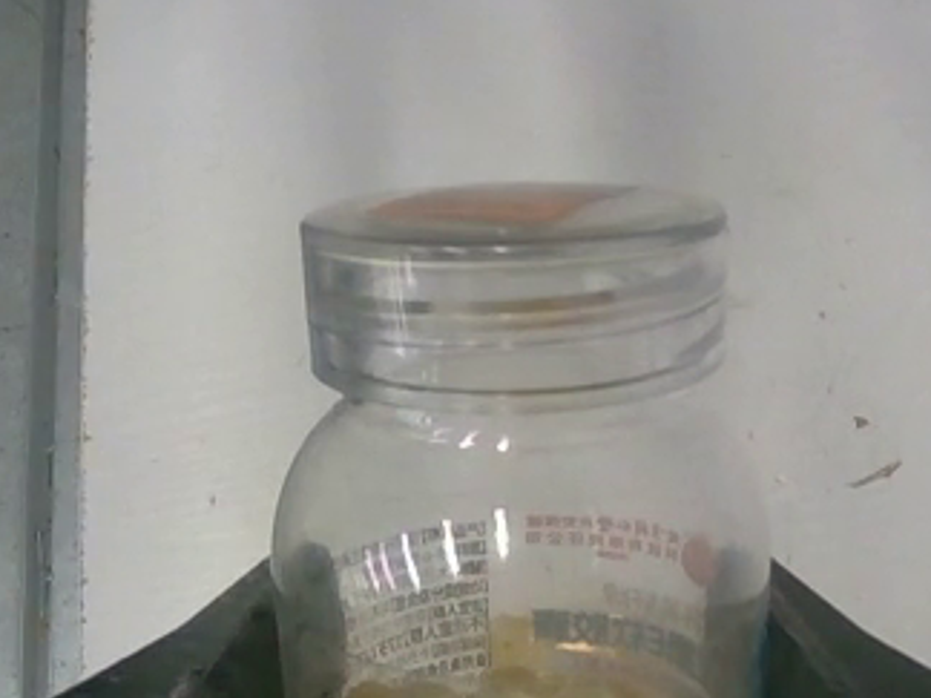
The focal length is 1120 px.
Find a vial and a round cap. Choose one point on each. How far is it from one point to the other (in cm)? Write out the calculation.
Vial: pixel (524, 555), depth ≈ 9.4 cm
Round cap: pixel (481, 285), depth ≈ 8.8 cm
Difference across the image ≈ 2.2 cm
Depth difference = 9.4 − 8.8 = 0.6 cm
Total distance = √(difference across the image² + depth difference²) = √(2.2² + 0.6²) = 2.3 cm
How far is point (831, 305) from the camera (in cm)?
33.6
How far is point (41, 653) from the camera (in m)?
0.32
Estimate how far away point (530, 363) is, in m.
0.09
